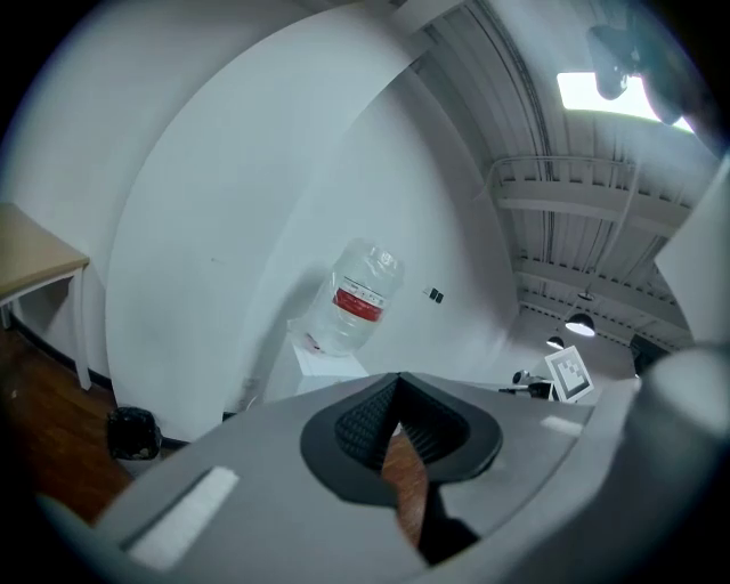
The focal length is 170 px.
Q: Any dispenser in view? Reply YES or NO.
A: YES
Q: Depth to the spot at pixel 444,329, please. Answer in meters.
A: roughly 1.77 m
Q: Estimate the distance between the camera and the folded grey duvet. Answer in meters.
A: no folded grey duvet in view
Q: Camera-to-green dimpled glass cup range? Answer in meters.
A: not found
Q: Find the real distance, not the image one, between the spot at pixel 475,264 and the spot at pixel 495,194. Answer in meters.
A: roughly 0.90 m
